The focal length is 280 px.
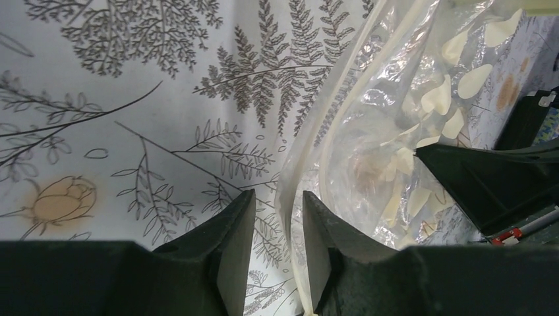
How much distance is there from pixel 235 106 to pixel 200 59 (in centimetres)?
2.6

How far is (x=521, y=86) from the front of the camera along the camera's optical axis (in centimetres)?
39.4

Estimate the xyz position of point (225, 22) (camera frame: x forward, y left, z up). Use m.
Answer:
(0.117, 0.023, 0.057)

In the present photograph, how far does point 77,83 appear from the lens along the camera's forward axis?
3.66 inches

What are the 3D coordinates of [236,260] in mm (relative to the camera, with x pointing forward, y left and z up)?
(88, 14, -31)

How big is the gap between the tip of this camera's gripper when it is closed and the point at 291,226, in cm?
4.0

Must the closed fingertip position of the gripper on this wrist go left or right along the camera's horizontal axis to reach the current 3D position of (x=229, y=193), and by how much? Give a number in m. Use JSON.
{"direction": "left", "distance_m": 0.024}

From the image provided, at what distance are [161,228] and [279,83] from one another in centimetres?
8.8

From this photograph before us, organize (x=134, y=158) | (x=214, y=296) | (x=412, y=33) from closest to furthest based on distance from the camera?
(x=214, y=296) < (x=134, y=158) < (x=412, y=33)

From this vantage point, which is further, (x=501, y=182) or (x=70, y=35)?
(x=501, y=182)

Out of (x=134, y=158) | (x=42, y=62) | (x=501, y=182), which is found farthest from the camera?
(x=501, y=182)

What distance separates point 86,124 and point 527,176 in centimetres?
28.5

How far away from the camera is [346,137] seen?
0.187m

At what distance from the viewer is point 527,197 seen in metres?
0.216

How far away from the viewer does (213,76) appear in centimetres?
12.0

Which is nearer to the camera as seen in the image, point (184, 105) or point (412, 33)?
point (184, 105)

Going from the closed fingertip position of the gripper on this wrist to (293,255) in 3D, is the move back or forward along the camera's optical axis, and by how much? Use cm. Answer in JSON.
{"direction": "forward", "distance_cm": 4.1}

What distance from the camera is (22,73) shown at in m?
0.084

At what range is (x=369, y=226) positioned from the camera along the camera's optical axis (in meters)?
0.230

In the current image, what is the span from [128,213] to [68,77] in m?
0.055

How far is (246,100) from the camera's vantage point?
0.134 m

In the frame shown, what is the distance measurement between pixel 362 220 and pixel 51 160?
0.197m

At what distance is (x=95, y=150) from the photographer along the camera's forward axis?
10.2cm

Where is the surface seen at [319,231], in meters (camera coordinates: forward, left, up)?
(0.093, -0.013, -0.023)

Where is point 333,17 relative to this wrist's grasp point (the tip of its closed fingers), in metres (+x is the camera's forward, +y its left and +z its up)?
(0.001, -0.030, 0.096)

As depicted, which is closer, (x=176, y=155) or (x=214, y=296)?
(x=214, y=296)

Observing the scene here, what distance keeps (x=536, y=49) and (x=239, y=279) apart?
1.635 ft
